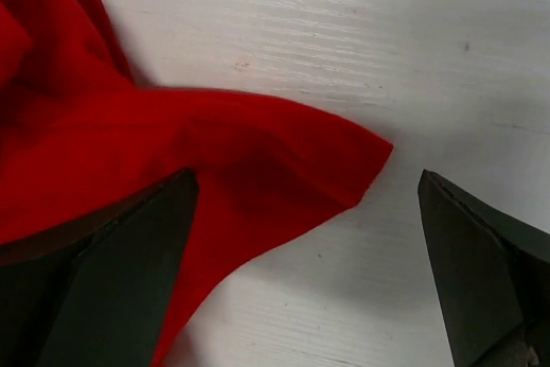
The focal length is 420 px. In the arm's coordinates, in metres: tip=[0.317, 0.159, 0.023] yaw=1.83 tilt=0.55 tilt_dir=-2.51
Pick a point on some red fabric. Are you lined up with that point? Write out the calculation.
Red fabric: pixel (77, 139)
Where the gripper would land: (312, 172)
Offset right in the image ≈ -0.088 m
Offset up in the image ≈ 0.010 m
Image right, in the arm's axes = (cos(yaw), sin(yaw)) = (cos(1.83), sin(1.83)) = (-0.256, 0.967)
Image up, in the arm's axes = (-sin(yaw), cos(yaw)) = (-0.967, -0.256)
Move = offset right * image right + offset up * image up = -0.088 * (-0.256, 0.967) + 0.010 * (-0.967, -0.256) = (0.013, -0.088) m
Goal = tip + move = (0.317, 0.159) + (0.013, -0.088) = (0.330, 0.071) m
Length of the move = sqrt(0.013^2 + (-0.088)^2) = 0.089 m
Lined up (within 0.02 m)? 0.089 >= 0.02, so no
